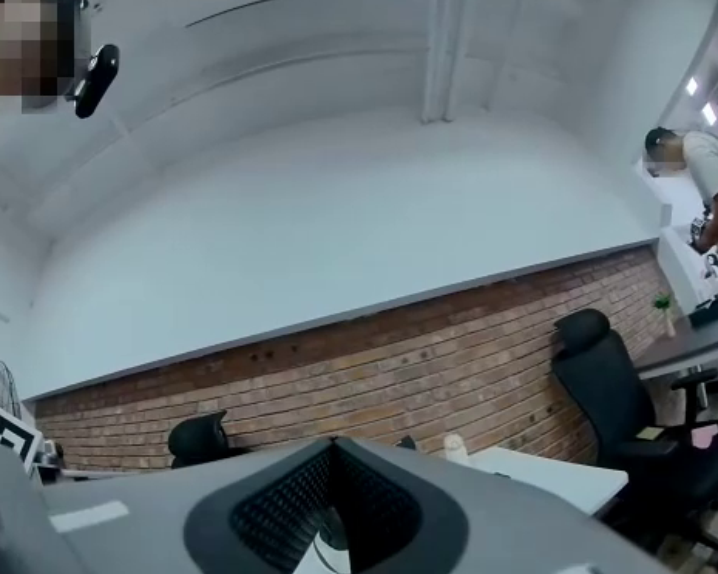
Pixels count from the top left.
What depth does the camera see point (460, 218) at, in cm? 110.7 centimeters from the camera.
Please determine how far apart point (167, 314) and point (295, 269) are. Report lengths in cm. roughly 65.7 centimeters
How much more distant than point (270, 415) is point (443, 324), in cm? It's 18.1 centimeters farther away.
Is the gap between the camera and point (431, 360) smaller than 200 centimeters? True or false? true
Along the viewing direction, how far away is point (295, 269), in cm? 97.5 centimeters.
